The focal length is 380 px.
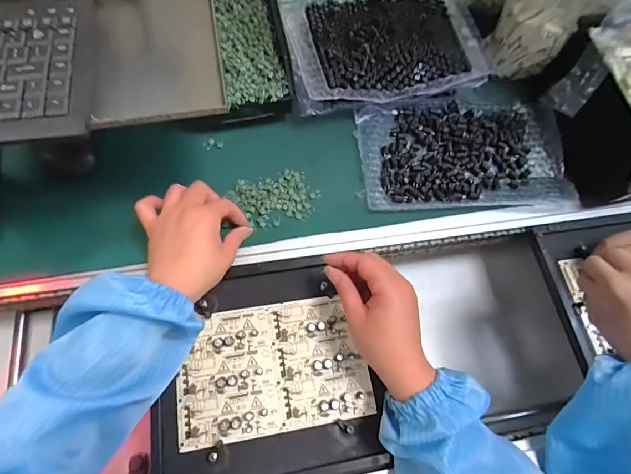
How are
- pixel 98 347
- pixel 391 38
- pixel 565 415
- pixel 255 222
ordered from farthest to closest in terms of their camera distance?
pixel 391 38 > pixel 255 222 > pixel 565 415 > pixel 98 347

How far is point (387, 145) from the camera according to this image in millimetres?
535

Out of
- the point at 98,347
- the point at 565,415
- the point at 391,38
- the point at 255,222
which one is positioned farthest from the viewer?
the point at 391,38

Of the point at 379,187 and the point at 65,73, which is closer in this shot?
the point at 65,73

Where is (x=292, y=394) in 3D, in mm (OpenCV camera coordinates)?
(-25, 172, 416)

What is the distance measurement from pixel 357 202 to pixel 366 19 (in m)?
0.27

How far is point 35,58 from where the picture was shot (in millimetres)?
329

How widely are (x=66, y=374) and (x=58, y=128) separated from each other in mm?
198

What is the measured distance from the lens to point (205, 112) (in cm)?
33.5

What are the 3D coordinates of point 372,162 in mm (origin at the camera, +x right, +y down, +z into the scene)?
(79, -103, 522)

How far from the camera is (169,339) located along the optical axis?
0.36 m

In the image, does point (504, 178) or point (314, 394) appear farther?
point (504, 178)

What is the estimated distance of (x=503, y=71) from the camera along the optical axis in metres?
0.58

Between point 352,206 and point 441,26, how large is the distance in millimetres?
299

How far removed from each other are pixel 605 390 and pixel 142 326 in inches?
15.87

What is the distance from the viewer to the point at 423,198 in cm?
50.8

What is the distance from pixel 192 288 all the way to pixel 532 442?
0.41 metres

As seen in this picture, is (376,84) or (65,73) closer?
(65,73)

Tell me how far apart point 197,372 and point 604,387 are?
0.39 m

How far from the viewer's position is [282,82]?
484 millimetres

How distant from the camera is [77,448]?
1.013 feet

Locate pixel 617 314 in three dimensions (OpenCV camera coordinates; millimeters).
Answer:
(279, 72, 350)

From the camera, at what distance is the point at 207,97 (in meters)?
0.34
